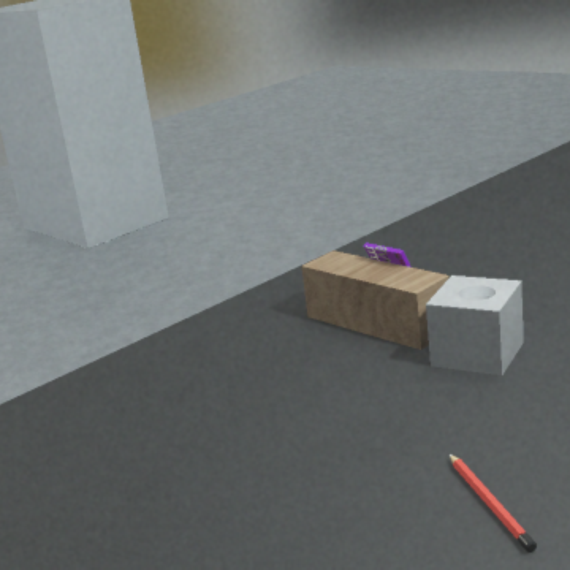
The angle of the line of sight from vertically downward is 68 deg.
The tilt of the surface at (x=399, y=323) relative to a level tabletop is 90 deg.
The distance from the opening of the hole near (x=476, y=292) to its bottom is 9 mm.
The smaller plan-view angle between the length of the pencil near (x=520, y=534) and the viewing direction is 13 deg.
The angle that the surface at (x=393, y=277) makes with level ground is 0 deg.
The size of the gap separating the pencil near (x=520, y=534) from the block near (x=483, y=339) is 125 mm.
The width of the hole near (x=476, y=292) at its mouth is 30 mm.
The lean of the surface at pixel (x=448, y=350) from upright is 0 deg.
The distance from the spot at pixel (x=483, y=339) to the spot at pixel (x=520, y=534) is 214 mm.
